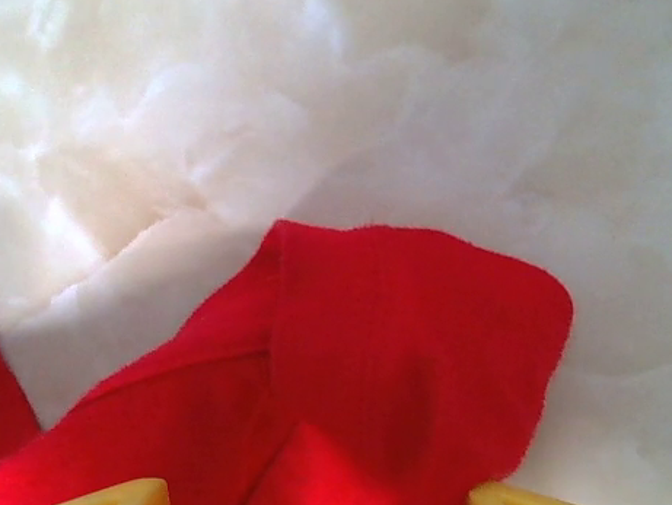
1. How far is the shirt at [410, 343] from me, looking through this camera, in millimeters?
Roughly 95 mm.
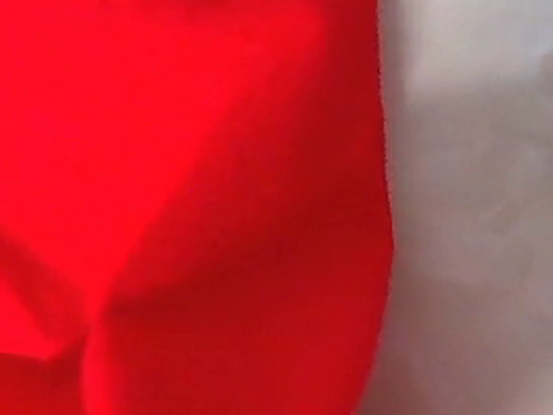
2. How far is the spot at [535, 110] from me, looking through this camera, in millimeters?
Roughly 130 mm.
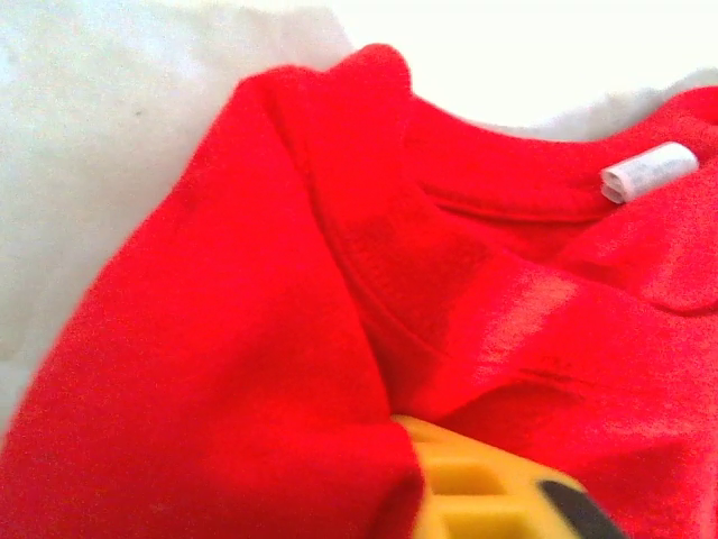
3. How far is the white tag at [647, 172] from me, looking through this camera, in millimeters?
Roughly 117 mm.
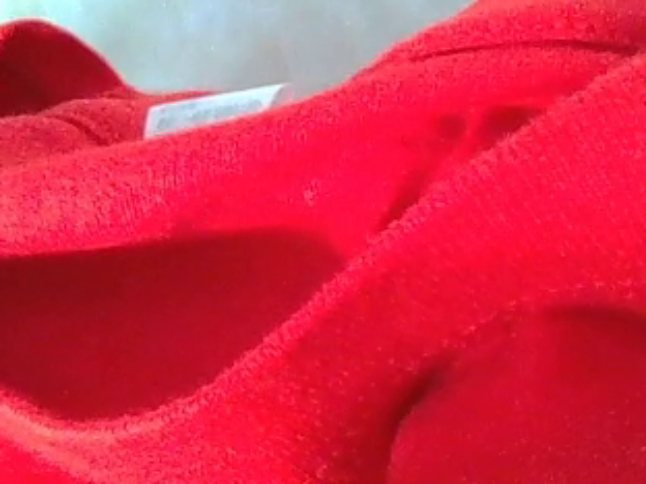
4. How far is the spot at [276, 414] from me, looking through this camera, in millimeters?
Roughly 82 mm.
